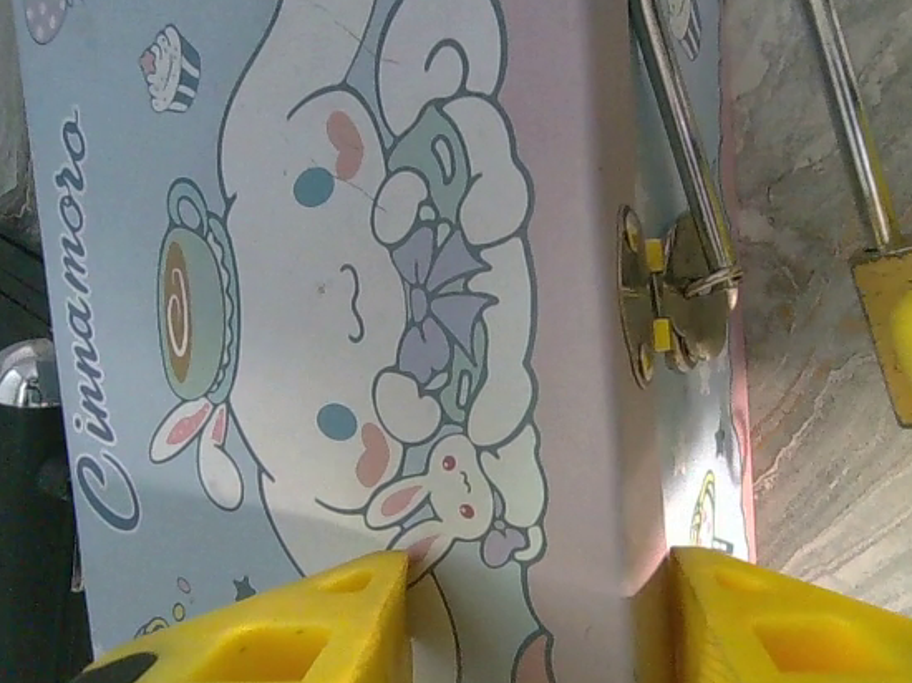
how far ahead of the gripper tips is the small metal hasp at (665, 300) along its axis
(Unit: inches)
Close to 0.8 in.

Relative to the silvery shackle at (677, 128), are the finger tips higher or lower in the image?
In the image, the finger tips appear lower than the silvery shackle at (677, 128).

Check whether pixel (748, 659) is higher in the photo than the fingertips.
No.

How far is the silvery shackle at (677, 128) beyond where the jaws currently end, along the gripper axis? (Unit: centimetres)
The silvery shackle at (677, 128) is 3.2 cm ahead.

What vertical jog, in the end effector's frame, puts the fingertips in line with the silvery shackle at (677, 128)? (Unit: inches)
It's 2.3 in up.

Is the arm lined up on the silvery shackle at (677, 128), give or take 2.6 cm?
no

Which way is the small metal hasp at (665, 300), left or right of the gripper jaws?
Right, I think.

